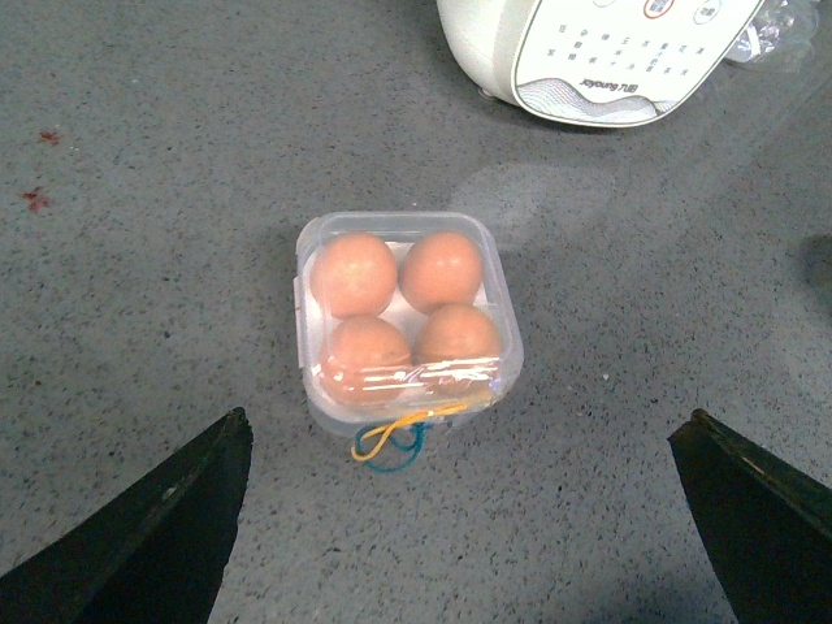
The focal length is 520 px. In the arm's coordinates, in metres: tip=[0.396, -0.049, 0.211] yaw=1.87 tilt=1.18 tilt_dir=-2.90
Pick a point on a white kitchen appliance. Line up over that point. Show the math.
White kitchen appliance: at (616, 64)
Where the gripper would land: (369, 586)
Offset right in the image ≈ 0.137 m
Offset up in the image ≈ 0.308 m
Image right, in the arm's axes = (cos(yaw), sin(yaw)) = (cos(1.87), sin(1.87)) = (-0.295, 0.956)
Image up, in the arm's axes = (-sin(yaw), cos(yaw)) = (-0.956, -0.295)
Move = offset right × image right + offset up × image up = 0.137 × (-0.295, 0.956) + 0.308 × (-0.956, -0.295) = (-0.335, 0.040) m
Goal = tip + move = (0.396, -0.049) + (-0.335, 0.040) = (0.061, -0.009) m
Length of the move = √((-0.335)² + 0.040²) = 0.337 m
Lined up to begin with (within 0.02 m)? 0.337 ≥ 0.02, so no
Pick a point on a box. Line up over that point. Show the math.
Box: at (423, 384)
Where the gripper would land: (369, 586)
Offset right in the image ≈ 0.012 m
Offset up in the image ≈ 0.069 m
Image right, in the arm's axes = (cos(yaw), sin(yaw)) = (cos(1.87), sin(1.87)) = (-0.295, 0.956)
Image up, in the arm's axes = (-sin(yaw), cos(yaw)) = (-0.956, -0.295)
Move = offset right × image right + offset up × image up = 0.012 × (-0.295, 0.956) + 0.069 × (-0.956, -0.295) = (-0.070, -0.009) m
Goal = tip + move = (0.396, -0.049) + (-0.070, -0.009) = (0.326, -0.058) m
Length of the move = √((-0.070)² + (-0.009)²) = 0.071 m
Lined up to begin with (within 0.02 m)? 0.071 ≥ 0.02, so no
